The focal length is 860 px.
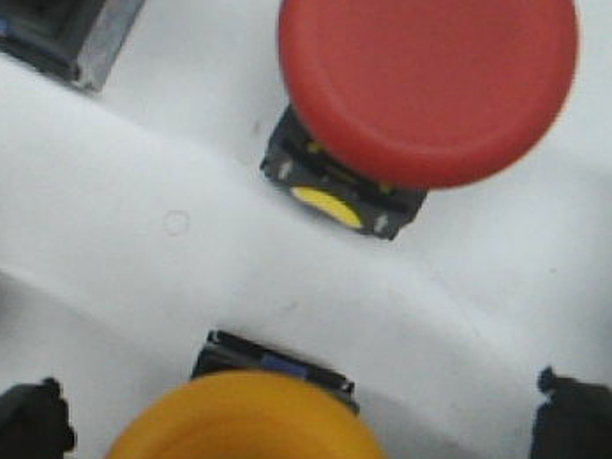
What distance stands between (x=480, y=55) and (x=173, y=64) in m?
0.089

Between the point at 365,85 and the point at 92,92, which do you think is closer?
the point at 365,85

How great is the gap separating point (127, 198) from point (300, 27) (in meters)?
0.081

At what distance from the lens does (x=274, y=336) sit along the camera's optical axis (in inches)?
7.02

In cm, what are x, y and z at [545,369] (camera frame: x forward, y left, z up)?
(17.8, -4.9, -2.9)

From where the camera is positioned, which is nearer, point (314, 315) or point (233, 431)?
point (233, 431)

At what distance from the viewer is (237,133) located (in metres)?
0.181

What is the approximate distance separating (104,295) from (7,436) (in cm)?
7.6

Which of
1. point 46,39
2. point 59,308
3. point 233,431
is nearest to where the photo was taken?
point 233,431

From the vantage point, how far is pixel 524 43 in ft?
0.358

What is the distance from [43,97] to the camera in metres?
0.179

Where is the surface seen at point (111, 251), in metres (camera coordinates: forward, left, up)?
(0.178, 0.040, -0.005)

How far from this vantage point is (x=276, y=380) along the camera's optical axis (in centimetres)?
10.6

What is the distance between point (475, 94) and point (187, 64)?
89mm

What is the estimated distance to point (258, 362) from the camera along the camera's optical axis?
0.156 m

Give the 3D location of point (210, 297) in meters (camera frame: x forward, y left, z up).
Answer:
(0.178, 0.020, -0.014)

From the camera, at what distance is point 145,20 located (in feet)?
0.597

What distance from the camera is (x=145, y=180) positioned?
0.179 m

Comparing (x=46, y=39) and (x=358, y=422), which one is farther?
(x=46, y=39)

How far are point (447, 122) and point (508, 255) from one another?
0.267ft

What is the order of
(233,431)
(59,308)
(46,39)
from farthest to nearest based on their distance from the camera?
(59,308) > (46,39) > (233,431)

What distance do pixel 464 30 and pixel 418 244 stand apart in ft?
0.257

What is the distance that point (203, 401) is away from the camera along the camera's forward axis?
10.4 centimetres
